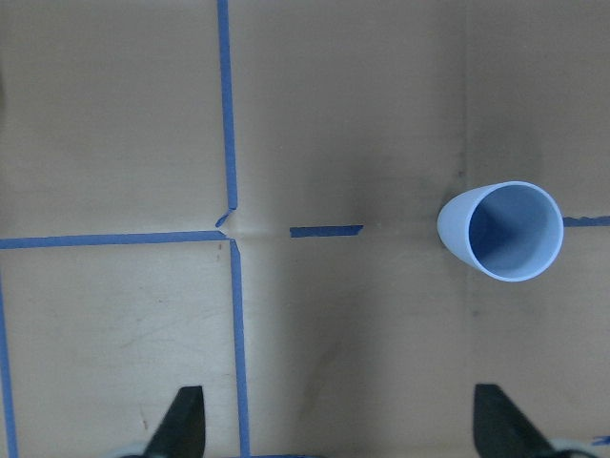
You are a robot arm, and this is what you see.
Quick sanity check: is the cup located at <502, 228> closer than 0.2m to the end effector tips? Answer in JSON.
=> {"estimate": false}
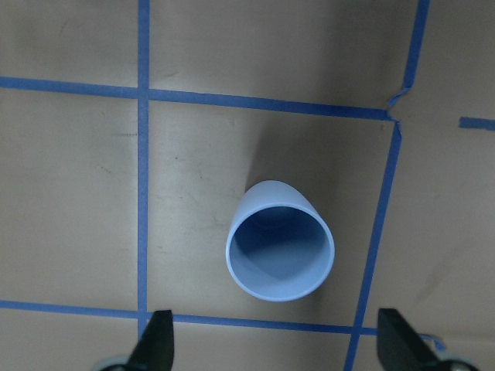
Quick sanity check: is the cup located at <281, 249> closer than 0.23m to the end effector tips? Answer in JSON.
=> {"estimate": true}
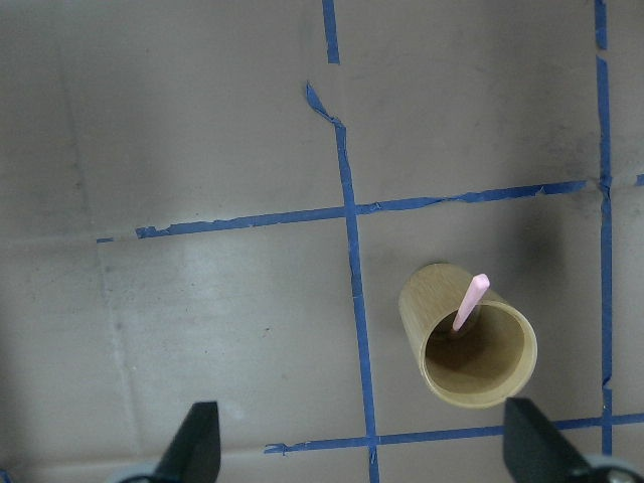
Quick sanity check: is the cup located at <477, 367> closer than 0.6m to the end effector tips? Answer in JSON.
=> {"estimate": true}
